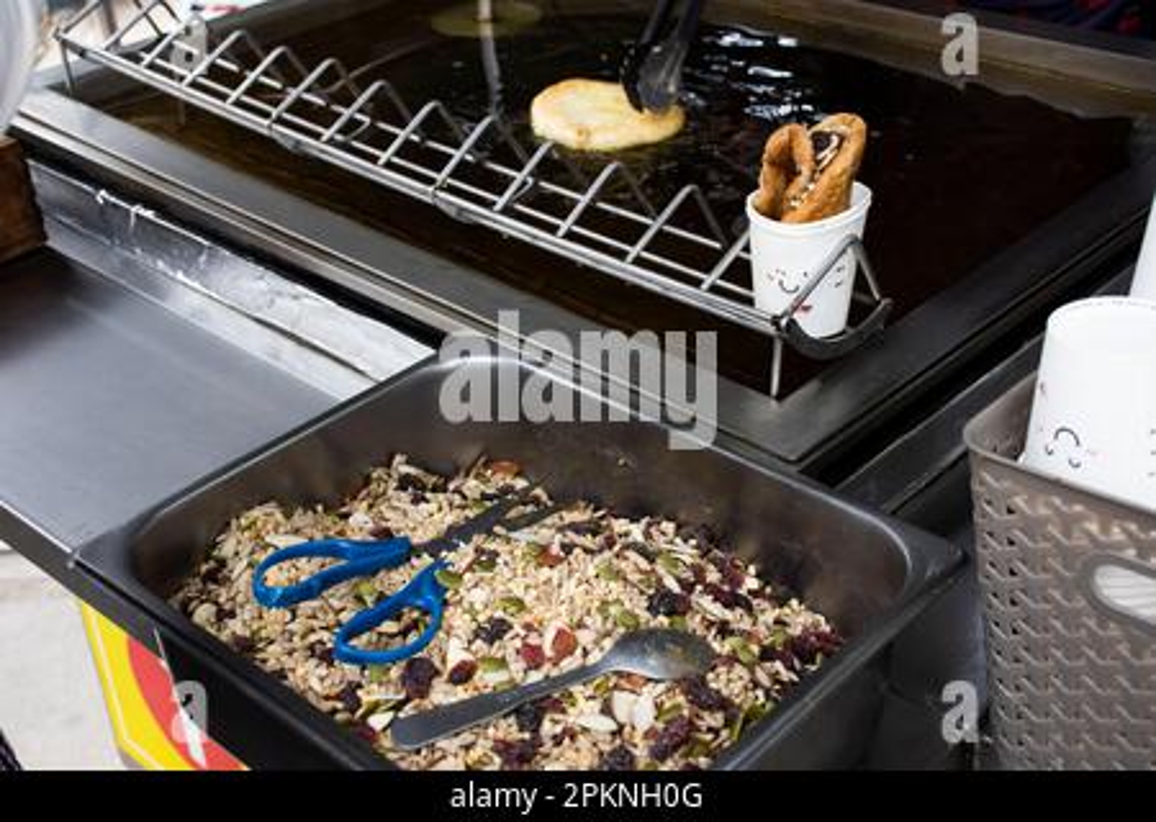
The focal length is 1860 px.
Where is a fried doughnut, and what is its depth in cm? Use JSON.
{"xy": [599, 116], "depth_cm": 134.4}
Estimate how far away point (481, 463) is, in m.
0.984
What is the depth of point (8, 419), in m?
1.049
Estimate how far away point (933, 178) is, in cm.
124.3
